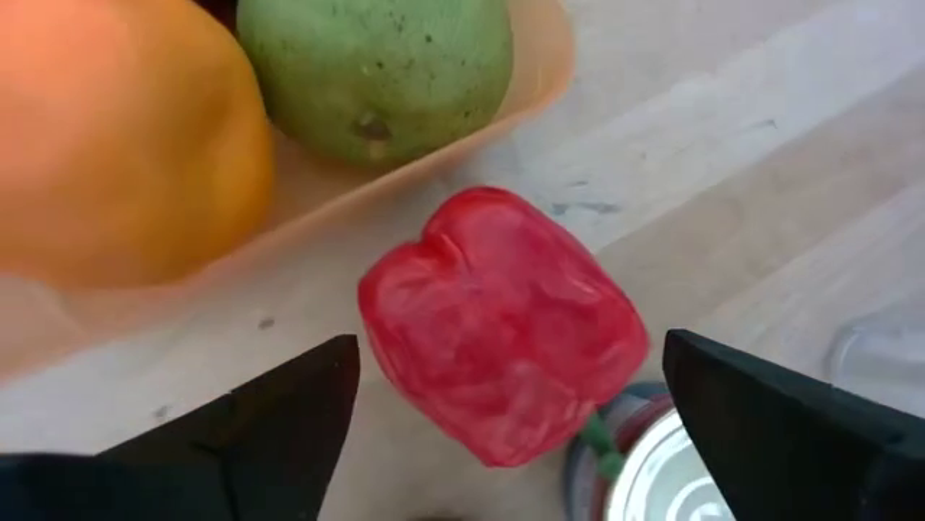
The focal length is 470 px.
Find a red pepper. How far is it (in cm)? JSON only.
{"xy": [497, 322], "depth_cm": 11.8}
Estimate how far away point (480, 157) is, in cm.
18.5
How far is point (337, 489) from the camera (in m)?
0.169
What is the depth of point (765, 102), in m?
0.211
